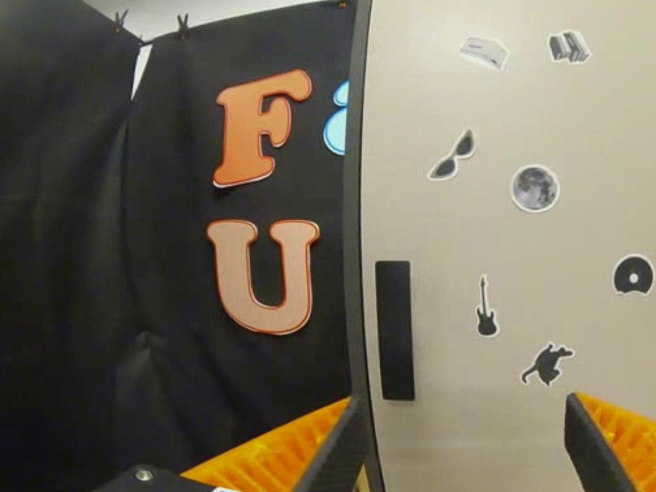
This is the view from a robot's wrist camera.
- The spot at x=185, y=44 vs the spot at x=501, y=25: is the first one farther from the camera? Yes or no?
- yes
- please estimate depth for the spot at x=181, y=328
- about 105.6 cm
- From the camera, how far is the spot at x=337, y=302?
- about 89.0 cm
- How far back from the lens is the spot at x=137, y=374?
- about 99.0 cm
- I want to know how far the spot at x=650, y=176 is from the camera.
- about 28.5 cm
- Please report the distance between the lens and the spot at x=227, y=249.
- about 99.5 cm
- Estimate how far the spot at x=227, y=249 lies from the spot at x=137, y=374 in the physical scene.
- about 45.5 cm
